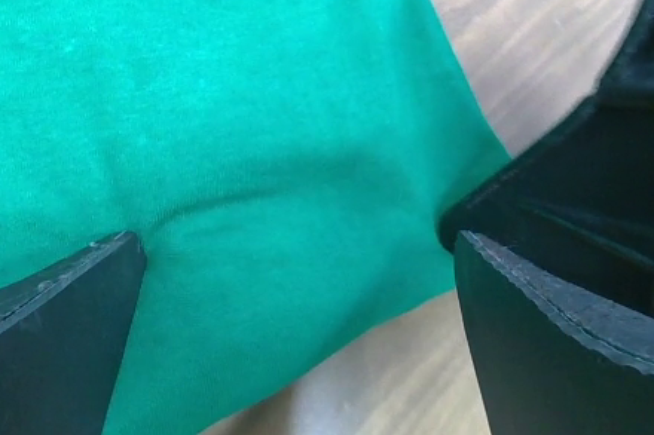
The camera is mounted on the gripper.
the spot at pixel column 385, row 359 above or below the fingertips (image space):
below
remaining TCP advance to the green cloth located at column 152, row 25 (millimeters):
60
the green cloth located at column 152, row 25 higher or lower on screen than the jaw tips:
higher
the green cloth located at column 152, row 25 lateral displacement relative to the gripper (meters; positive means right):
-0.043
